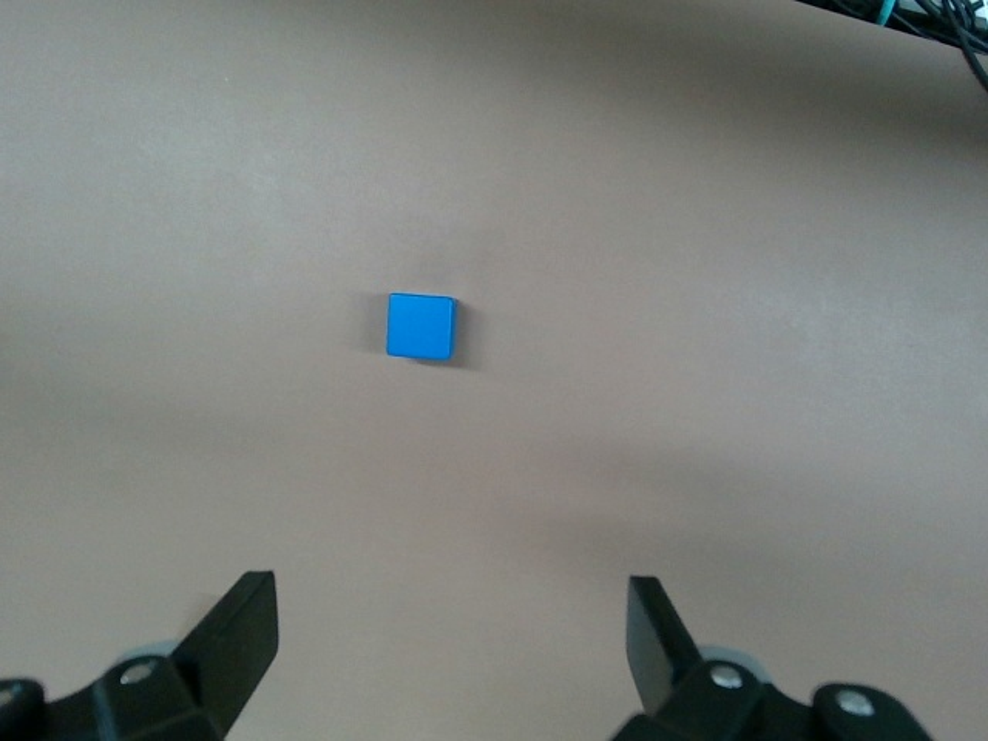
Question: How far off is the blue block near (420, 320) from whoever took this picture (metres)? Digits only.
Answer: 0.464

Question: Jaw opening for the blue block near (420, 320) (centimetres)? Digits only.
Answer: 5.2

